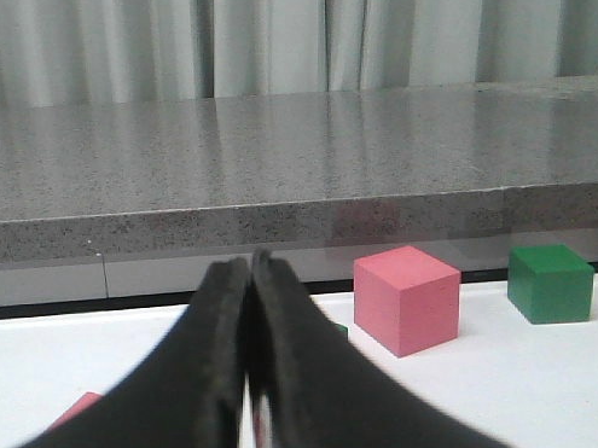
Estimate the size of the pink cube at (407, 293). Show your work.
True size ~ 9.2 cm
Opposite edges: (407, 246), (407, 354)
Size in pixels = 354 - 246 = 108 px
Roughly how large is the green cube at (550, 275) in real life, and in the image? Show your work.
True size ~ 6.7 cm
Opposite edges: (550, 245), (550, 323)
Size in pixels = 323 - 245 = 78 px
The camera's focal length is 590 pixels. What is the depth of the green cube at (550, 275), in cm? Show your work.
Depth = focal length * true size / size in pixels = 590 * 6.7 / 78 = 50.7 cm
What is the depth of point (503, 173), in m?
0.589
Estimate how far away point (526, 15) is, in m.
1.175
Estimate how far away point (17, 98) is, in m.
1.160
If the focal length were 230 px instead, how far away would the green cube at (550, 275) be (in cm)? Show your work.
Depth = focal length * true size / size in pixels = 230 * 6.7 / 78 = 19.8 cm
